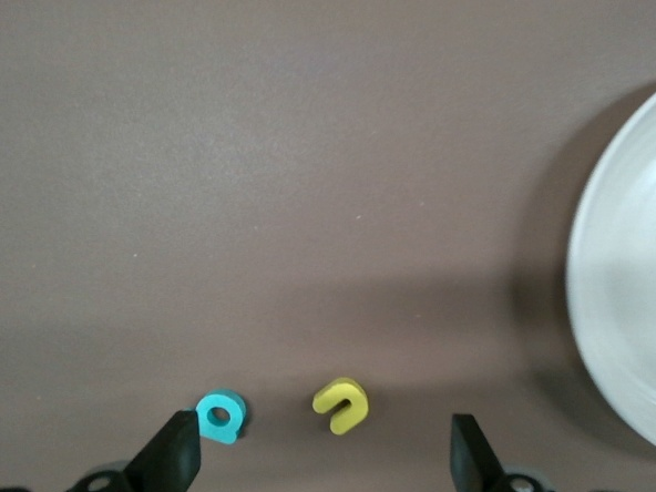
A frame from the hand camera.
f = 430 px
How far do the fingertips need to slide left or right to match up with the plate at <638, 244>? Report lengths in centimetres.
Around 14.8cm to the right.

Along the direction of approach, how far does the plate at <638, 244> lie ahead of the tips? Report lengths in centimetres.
Something like 4.9cm.

